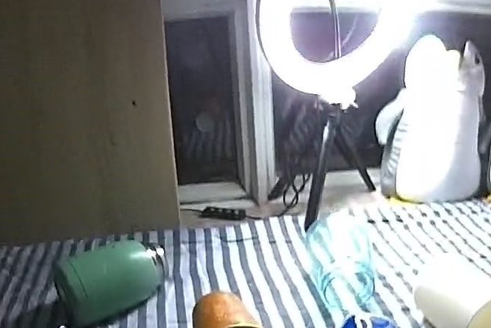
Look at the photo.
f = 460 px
### open gripper how much for the green flask @ (102, 283) in inches? Number only.
3.1

### So how far away from us is the green flask @ (102, 283) in this picture in inches? Number only.
18.6

